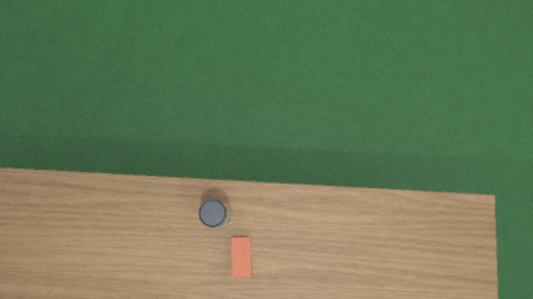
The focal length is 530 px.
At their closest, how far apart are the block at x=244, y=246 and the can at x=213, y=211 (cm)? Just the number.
2.6

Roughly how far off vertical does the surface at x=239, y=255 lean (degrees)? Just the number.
90

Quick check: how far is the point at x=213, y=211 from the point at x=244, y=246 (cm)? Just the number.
13.4

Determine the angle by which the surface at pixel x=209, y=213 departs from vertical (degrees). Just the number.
90

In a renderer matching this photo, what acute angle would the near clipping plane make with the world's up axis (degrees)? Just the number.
80

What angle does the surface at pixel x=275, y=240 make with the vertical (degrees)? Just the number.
90

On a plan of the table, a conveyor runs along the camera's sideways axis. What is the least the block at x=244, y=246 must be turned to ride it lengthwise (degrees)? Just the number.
88

